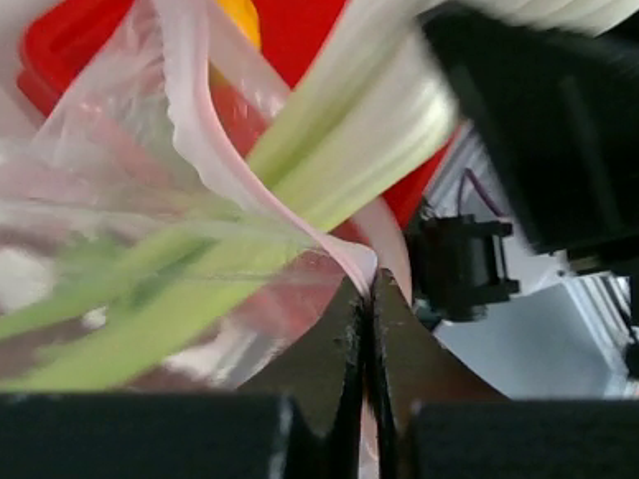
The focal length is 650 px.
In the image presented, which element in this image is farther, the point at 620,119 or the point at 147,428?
the point at 620,119

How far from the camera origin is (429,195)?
0.675m

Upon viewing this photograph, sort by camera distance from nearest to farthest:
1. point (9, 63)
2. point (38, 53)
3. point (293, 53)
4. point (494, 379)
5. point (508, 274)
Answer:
point (38, 53), point (9, 63), point (508, 274), point (293, 53), point (494, 379)

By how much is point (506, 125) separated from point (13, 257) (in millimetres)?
321

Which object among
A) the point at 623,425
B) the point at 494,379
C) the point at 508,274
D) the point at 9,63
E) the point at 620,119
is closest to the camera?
the point at 623,425

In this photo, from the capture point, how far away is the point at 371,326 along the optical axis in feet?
0.370

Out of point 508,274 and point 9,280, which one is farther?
point 508,274

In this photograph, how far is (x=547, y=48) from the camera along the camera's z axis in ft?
0.444

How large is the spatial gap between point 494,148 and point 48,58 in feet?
0.970

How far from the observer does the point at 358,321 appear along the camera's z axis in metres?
0.113

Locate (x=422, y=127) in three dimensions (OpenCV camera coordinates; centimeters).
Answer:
(2.6, -2.8, 15.9)

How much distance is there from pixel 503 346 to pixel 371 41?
26.28 inches

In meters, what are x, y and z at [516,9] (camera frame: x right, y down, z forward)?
(0.042, -0.050, 0.133)

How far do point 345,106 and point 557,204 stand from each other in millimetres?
63

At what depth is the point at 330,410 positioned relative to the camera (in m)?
0.075

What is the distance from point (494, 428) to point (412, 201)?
54.8 cm

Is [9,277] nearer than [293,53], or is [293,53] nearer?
[9,277]

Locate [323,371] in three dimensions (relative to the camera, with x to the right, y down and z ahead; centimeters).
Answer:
(0.1, 1.8, 9.0)

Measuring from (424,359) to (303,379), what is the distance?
1.8cm

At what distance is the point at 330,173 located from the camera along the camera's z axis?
17.4cm

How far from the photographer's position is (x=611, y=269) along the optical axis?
0.176 metres

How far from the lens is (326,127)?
0.170 metres

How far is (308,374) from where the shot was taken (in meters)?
0.088
